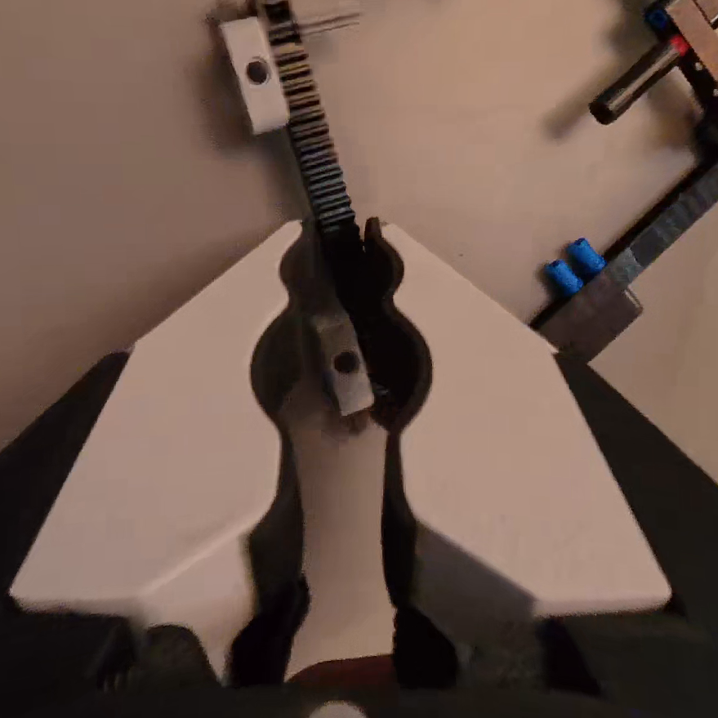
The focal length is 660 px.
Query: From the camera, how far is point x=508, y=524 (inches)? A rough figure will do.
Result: Point x=508, y=524 sits about 3 in away.
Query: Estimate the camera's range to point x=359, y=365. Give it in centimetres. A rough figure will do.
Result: 15 cm from the camera.
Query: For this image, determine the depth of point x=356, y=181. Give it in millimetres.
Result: It's roughly 153 mm from the lens.
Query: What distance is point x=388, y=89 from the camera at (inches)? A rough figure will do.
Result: 6 in or so.
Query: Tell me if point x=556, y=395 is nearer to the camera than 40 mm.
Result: no
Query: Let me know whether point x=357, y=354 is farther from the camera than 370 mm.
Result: no
